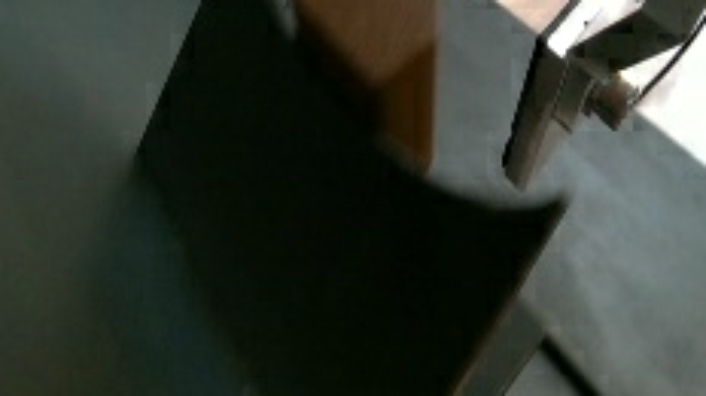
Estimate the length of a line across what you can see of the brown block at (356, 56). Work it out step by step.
Real span ≈ 3.3 cm
Endpoints: (309, 55), (434, 59)
Span in the image = sqrt((434 - 309)^2 + (59 - 55)^2) = 125 px
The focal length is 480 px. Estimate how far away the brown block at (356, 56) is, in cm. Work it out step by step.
Depth = focal length * real span / span in the image = 480 * 3.3 / 125 = 12.7 cm
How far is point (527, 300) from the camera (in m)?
0.311
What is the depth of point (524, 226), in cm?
9.5
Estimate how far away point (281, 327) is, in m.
0.123
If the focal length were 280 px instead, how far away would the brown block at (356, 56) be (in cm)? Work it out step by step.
Depth = focal length * real span / span in the image = 280 * 3.3 / 125 = 7.4 cm
